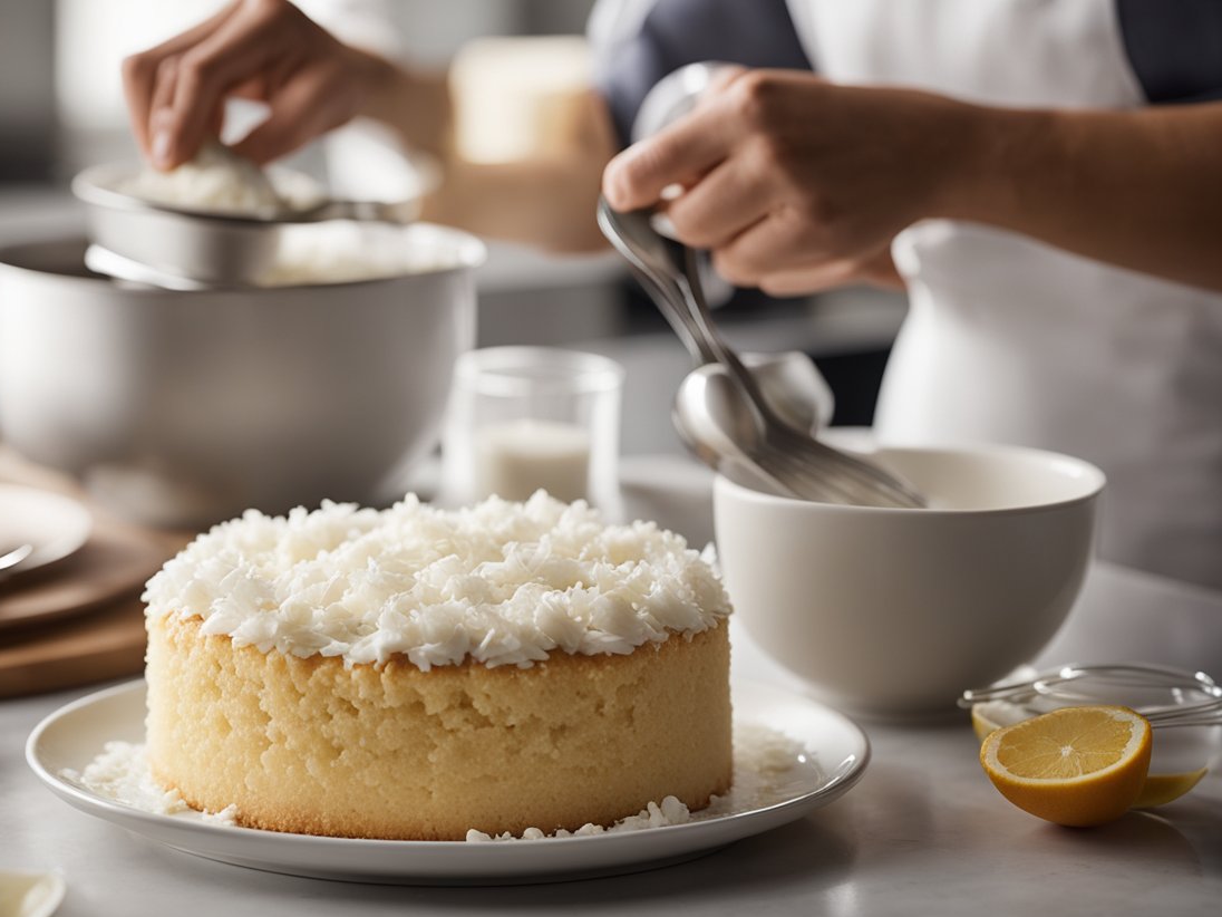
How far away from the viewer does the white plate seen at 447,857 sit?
Approximately 77.0 cm
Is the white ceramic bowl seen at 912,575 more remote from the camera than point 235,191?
Nope
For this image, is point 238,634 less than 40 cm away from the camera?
Nope
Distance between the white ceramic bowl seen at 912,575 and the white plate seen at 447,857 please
Approximately 24.4 cm
